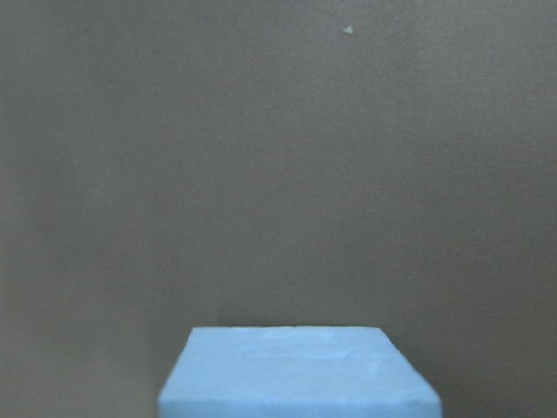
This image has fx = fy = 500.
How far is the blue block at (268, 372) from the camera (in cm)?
12.6
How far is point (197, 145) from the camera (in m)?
0.178
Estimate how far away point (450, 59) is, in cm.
16.9
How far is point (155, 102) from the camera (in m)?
0.181
